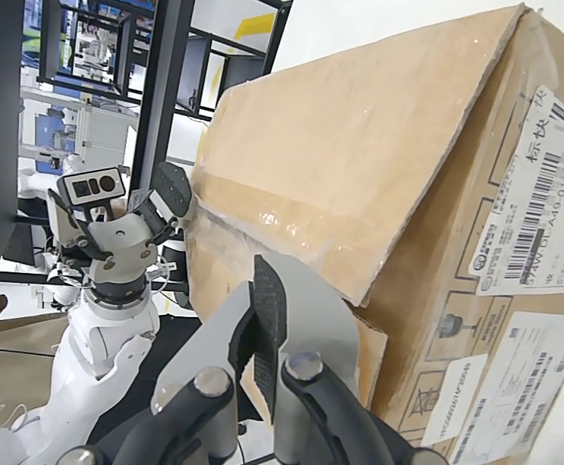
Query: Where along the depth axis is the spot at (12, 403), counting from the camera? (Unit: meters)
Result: around 0.736 m
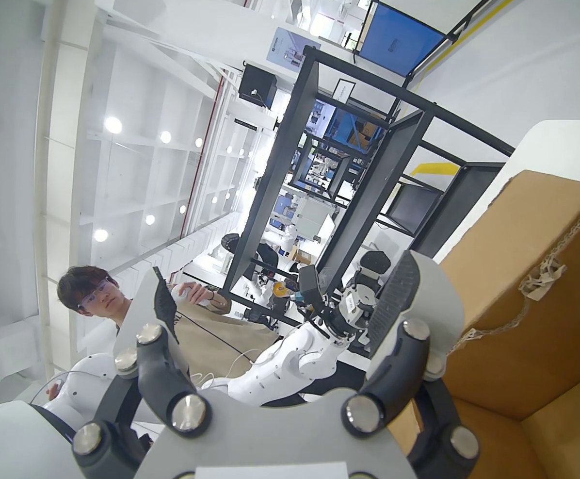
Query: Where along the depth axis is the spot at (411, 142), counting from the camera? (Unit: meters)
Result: around 0.609 m
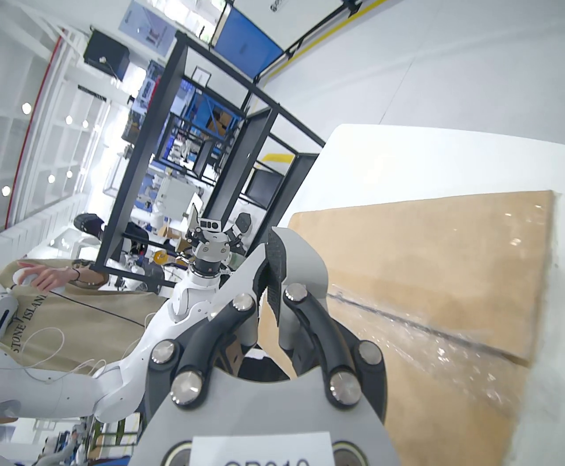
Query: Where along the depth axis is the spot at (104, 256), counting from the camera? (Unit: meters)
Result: around 0.672 m
